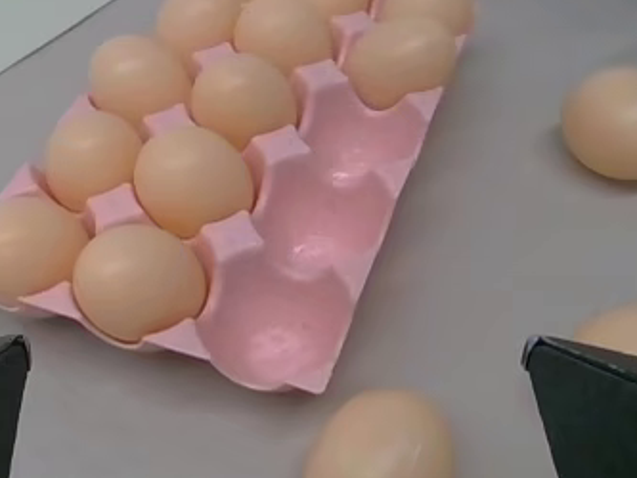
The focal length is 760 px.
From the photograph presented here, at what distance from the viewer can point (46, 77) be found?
0.36 m

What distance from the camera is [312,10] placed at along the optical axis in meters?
0.32

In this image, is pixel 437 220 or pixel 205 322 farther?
pixel 437 220

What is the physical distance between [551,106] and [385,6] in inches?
3.24

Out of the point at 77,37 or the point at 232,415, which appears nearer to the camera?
the point at 232,415

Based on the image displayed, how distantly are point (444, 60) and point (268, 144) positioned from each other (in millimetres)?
78

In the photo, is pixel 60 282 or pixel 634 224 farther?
pixel 634 224

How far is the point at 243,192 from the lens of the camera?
259 mm

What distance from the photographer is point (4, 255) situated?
0.754 feet

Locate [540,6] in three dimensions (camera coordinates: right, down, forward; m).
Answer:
(0.106, -0.112, 0.400)

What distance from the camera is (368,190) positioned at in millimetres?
267

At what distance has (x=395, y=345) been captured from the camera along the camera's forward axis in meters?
0.25

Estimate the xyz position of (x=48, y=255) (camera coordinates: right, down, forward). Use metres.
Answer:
(-0.086, 0.005, 0.234)

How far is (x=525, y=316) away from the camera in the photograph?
0.26 m

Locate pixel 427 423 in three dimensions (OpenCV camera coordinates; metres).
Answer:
(0.028, 0.048, 0.199)

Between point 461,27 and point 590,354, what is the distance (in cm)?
26.4

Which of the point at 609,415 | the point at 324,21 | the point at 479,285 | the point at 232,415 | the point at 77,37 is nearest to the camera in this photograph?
the point at 609,415

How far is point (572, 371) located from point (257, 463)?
0.460 ft

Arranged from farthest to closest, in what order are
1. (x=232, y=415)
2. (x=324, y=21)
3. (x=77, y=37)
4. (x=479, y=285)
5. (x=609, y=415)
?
(x=77, y=37)
(x=324, y=21)
(x=479, y=285)
(x=232, y=415)
(x=609, y=415)

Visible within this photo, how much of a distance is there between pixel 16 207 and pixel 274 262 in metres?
0.09

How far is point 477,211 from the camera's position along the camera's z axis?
29.9cm

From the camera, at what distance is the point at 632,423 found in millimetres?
84
